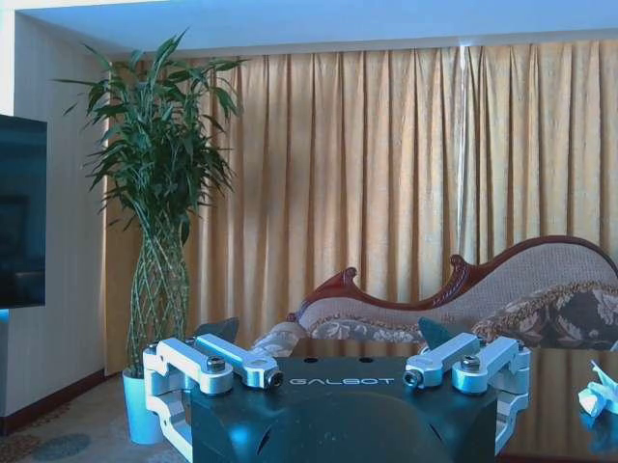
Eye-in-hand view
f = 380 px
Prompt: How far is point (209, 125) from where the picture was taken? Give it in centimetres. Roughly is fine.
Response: Depth: 269 centimetres.

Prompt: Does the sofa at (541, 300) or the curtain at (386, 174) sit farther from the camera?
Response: Farther: the curtain

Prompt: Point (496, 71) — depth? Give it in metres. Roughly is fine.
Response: 2.52 metres or so.

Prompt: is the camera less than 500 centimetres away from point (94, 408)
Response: yes

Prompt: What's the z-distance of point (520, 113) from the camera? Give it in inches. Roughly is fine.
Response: Roughly 98 inches.

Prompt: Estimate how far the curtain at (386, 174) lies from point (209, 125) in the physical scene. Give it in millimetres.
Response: I'd say 1290 millimetres.

